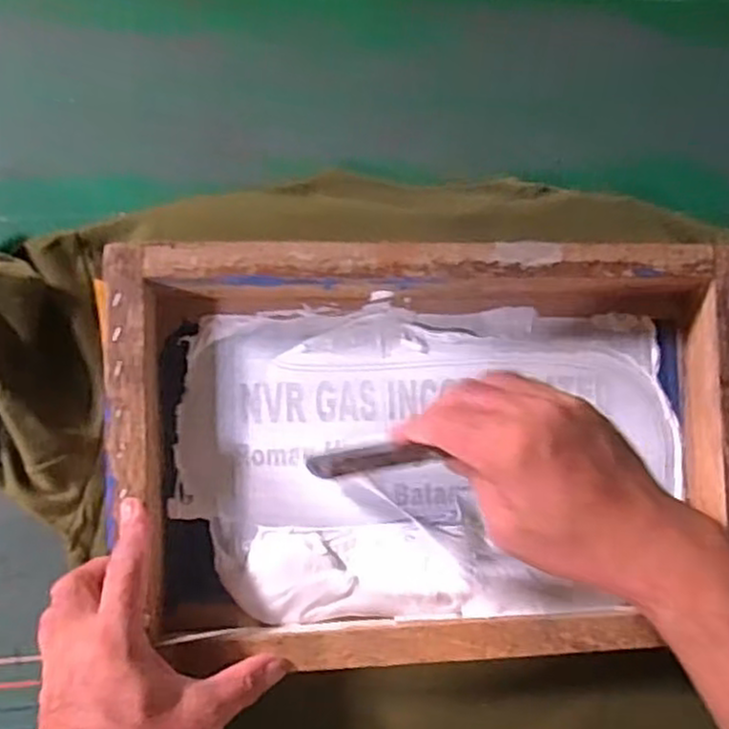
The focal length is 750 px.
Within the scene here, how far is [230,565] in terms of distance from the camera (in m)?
0.499

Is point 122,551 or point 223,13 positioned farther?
point 223,13

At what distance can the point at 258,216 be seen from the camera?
55.3cm

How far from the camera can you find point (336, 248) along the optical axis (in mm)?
505

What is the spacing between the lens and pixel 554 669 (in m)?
0.499

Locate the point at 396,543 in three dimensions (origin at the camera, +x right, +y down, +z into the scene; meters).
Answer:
(0.023, 0.124, 0.502)

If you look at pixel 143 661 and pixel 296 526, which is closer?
pixel 143 661

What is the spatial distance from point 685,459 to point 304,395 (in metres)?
0.281

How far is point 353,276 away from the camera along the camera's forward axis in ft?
1.670

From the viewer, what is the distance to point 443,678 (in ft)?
1.643

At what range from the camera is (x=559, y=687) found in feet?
1.614

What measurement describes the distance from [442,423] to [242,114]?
0.324 meters

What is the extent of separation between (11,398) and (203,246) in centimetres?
15.4

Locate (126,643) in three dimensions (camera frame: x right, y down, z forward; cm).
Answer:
(-12.9, 15.2, 39.5)

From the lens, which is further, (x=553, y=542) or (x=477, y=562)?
(x=477, y=562)

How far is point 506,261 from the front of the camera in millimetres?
516

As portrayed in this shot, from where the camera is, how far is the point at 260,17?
1.971 ft

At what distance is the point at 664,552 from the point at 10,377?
0.401 m

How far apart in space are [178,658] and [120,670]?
0.218ft

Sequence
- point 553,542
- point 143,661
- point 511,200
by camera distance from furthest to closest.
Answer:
1. point 511,200
2. point 143,661
3. point 553,542

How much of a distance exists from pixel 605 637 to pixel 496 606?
0.074 meters

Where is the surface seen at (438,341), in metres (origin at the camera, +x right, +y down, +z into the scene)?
(0.054, -0.014, 0.540)

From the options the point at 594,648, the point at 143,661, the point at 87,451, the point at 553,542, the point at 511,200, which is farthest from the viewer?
the point at 511,200
